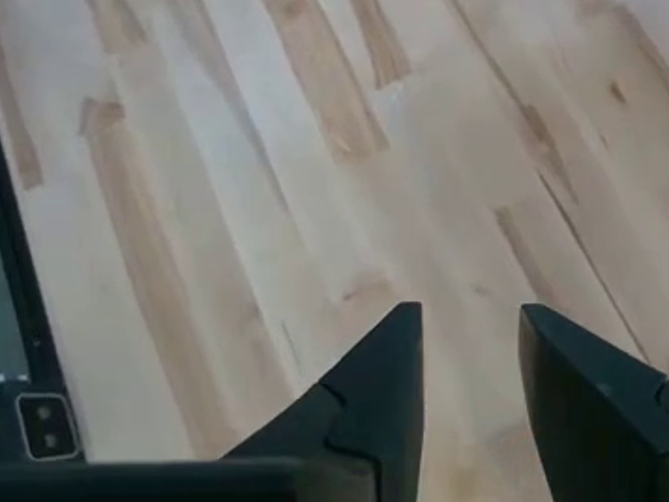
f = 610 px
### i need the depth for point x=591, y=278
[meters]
0.402

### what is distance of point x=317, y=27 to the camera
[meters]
0.499

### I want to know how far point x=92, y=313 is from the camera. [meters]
0.467

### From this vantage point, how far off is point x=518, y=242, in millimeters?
419

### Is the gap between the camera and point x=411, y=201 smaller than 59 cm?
yep

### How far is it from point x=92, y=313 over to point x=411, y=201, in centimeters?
24.1

